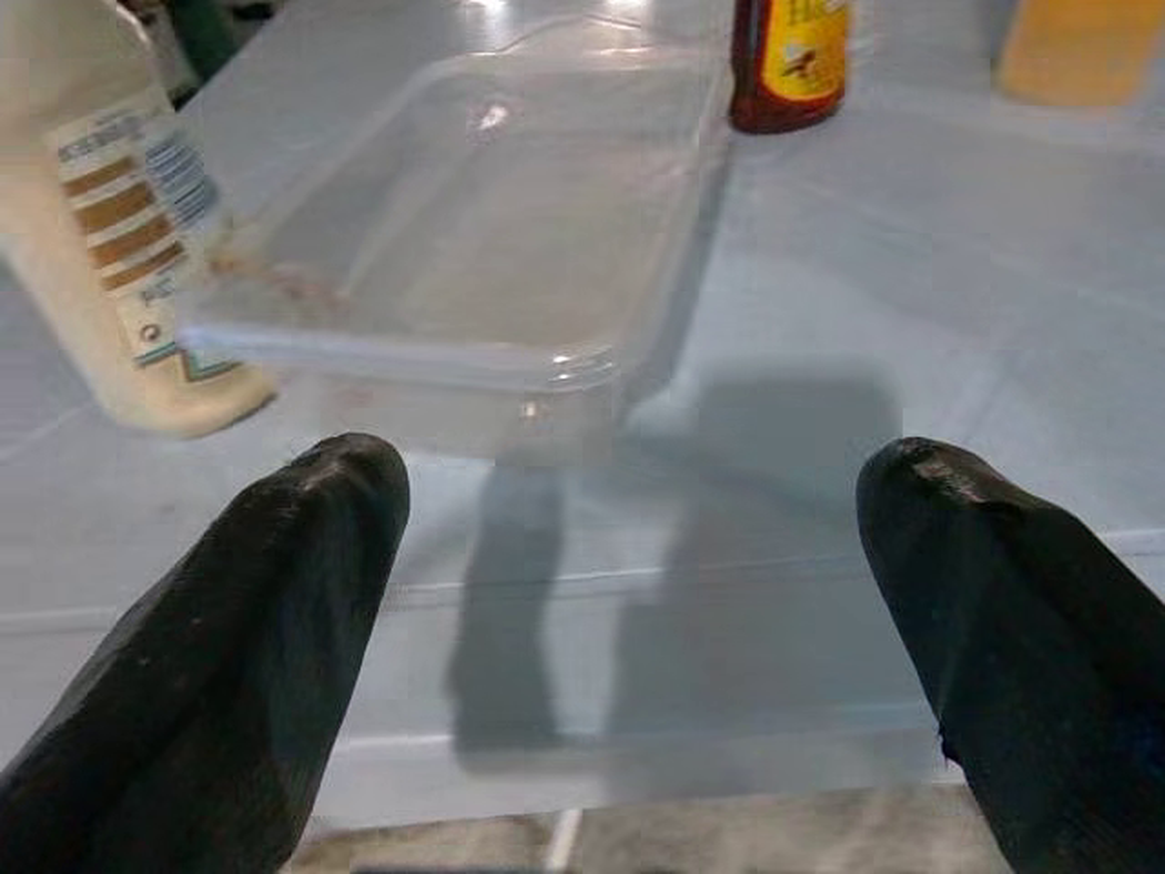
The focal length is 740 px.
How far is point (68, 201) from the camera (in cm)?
16.4
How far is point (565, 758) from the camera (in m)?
0.15
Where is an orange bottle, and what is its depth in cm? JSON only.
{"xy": [787, 40], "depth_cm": 29.3}
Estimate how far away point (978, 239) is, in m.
0.25
